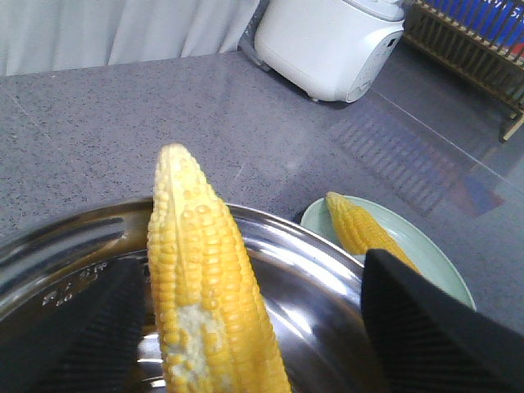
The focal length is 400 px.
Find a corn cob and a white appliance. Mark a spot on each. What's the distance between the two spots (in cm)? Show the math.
Corn cob: pixel (219, 345), depth: about 14.8 cm
White appliance: pixel (330, 45), depth: about 62.5 cm
Offset in the image plane: about 30.1 cm
Depth offset = 62.5 - 14.8 = 47.7 cm
Total distance = sqrt(offset in the image plane^2 + depth offset^2) = sqrt(30.1^2 + 47.7^2) = 56.4 cm
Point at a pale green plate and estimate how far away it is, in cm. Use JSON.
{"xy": [434, 265], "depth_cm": 45.6}
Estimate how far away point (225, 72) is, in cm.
65.5
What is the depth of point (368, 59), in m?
0.63
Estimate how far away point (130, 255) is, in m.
0.19
